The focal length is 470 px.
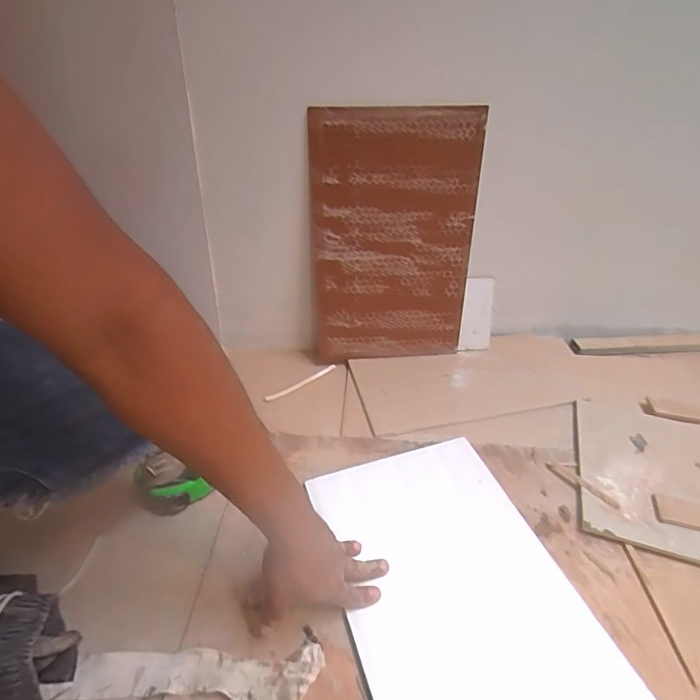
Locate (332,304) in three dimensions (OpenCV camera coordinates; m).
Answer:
(-0.028, -0.075, 0.773)

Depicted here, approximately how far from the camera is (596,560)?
539 millimetres

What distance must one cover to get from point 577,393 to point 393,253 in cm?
36.9

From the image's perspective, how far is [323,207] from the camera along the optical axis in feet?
2.276

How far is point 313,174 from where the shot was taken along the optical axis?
0.680m

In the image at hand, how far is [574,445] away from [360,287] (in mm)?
394

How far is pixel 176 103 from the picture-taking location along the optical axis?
0.513m

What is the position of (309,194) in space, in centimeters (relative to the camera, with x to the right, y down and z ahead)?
(-6.0, -22.8, 69.3)

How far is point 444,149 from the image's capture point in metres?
0.661

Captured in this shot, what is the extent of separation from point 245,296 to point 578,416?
1.815ft

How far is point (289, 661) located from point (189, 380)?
313 millimetres

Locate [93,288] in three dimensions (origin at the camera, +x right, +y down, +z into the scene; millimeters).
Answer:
(-141, -34, 259)

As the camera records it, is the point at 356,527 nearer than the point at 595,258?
Yes

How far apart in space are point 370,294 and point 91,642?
0.566 meters

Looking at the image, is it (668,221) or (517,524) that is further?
(668,221)

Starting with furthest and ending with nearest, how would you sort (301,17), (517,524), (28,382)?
(517,524), (301,17), (28,382)

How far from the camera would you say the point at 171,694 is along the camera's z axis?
43.5 centimetres

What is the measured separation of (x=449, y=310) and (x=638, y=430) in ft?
1.082

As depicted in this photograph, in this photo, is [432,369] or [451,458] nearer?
[451,458]

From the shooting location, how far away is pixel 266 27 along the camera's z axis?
554 millimetres

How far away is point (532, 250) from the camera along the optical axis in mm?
816

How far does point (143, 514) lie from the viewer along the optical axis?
1.968ft

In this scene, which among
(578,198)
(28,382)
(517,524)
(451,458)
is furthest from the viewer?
(578,198)
